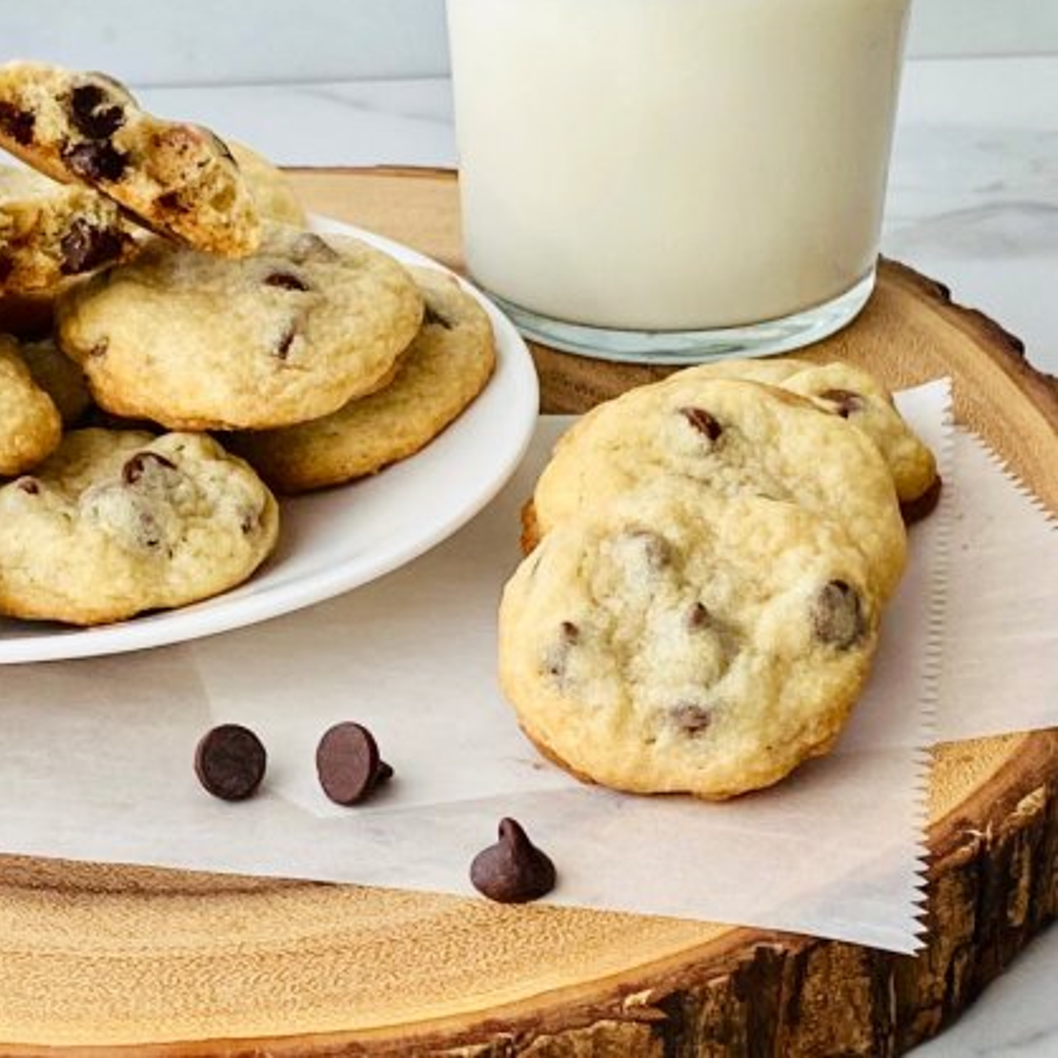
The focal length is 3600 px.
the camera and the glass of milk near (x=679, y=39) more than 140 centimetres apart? no
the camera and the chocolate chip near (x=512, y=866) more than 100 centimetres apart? no
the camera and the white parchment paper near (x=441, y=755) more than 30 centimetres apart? yes
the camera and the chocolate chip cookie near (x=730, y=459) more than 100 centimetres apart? no
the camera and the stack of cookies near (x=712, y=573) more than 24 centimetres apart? yes
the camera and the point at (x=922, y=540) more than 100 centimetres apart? no
